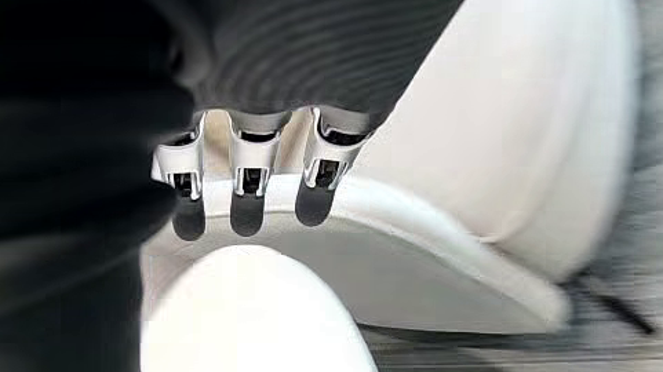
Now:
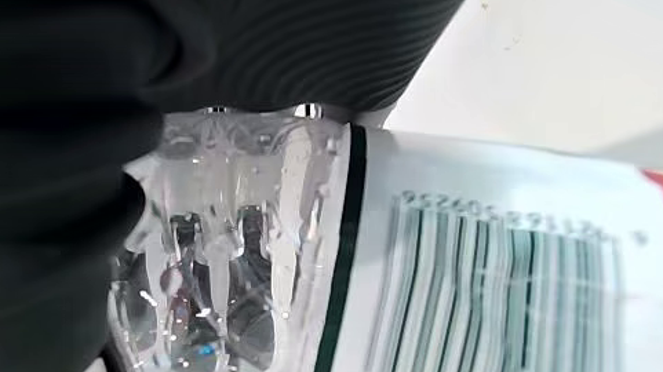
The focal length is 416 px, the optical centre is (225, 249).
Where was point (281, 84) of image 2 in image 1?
on the gripper
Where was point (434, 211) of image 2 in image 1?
out of view
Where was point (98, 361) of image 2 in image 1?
on the gripper
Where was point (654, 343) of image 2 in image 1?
out of view
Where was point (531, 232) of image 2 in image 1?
out of view
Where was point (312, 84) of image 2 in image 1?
on the gripper
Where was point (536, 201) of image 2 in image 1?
out of view
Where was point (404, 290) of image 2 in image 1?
out of view
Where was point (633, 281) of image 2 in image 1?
out of view
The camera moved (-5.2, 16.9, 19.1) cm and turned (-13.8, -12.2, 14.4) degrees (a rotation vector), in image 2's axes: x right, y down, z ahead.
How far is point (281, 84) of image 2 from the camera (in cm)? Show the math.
Match in image 1: it moves with the camera, so can't triangulate
Depth ≈ 7.0 cm
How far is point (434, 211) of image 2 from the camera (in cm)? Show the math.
Match in image 1: out of view, so can't triangulate
Depth ≈ 6.9 cm
